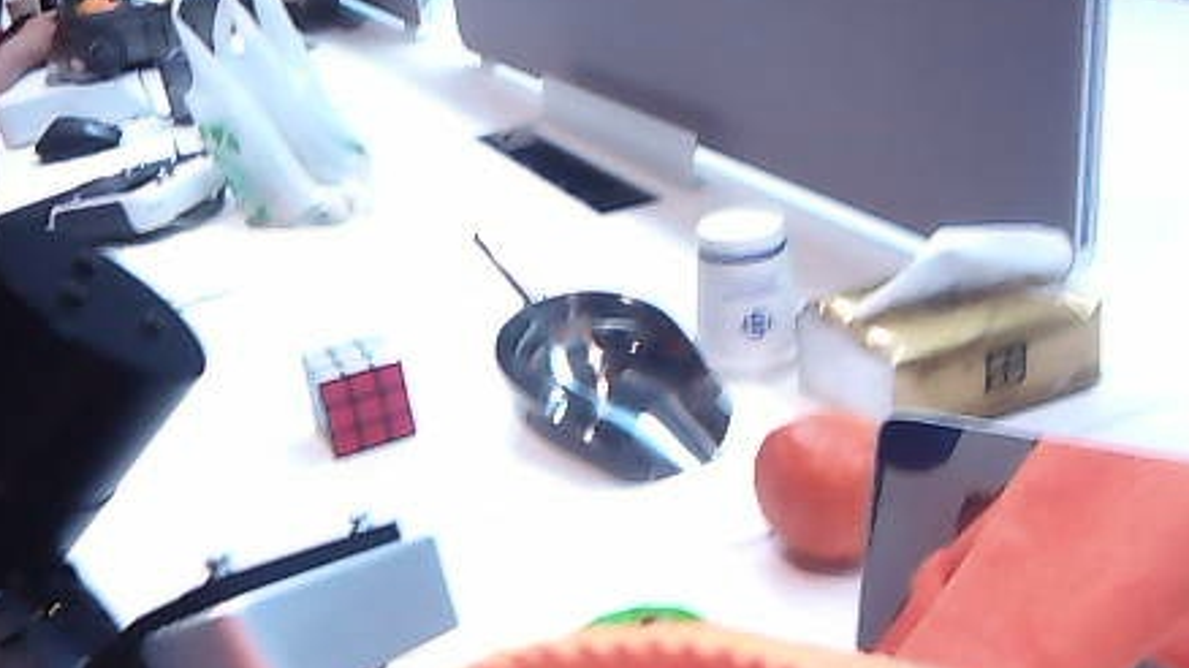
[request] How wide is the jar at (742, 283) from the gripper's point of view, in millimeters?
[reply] 61 mm
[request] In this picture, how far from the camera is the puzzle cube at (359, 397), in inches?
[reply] 30.6 in
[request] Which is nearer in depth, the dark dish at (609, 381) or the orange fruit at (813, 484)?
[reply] the orange fruit
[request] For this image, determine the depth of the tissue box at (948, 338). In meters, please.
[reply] 0.678 m
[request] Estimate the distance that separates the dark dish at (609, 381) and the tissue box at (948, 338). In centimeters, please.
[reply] 19.4 cm
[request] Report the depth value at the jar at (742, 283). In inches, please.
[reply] 30.3 in
